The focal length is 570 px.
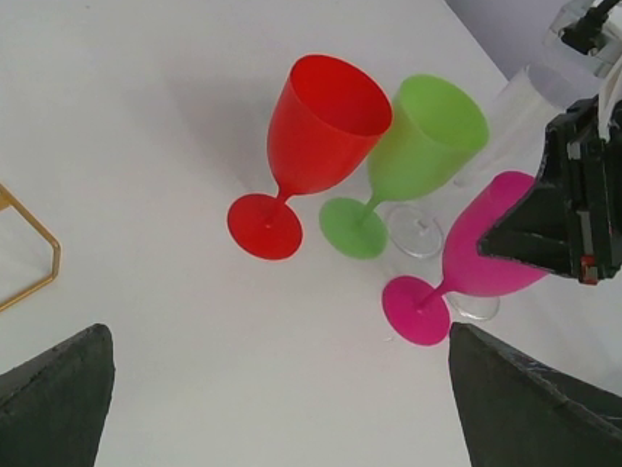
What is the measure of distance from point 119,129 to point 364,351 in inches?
12.14

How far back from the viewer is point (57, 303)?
16.36 inches

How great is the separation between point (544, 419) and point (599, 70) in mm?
266

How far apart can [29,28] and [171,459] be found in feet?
1.466

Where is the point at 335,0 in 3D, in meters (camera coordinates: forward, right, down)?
(0.821, 0.034, -0.329)

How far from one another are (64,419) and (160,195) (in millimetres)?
416

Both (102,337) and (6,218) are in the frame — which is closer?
(102,337)

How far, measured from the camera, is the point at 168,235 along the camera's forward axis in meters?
0.489

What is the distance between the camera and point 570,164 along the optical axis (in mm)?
328

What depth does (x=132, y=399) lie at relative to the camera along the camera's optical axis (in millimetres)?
397

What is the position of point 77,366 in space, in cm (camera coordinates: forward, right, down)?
(11.9, -5.1, 2.9)

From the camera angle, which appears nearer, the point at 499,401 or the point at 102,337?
the point at 499,401

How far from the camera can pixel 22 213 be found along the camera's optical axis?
40.3cm

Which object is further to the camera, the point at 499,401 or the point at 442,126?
the point at 442,126

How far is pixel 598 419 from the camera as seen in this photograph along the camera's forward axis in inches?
3.32

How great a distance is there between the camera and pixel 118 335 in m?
0.420

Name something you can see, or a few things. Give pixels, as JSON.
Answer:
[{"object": "green glass", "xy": [429, 138]}]

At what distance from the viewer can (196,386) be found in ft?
1.382
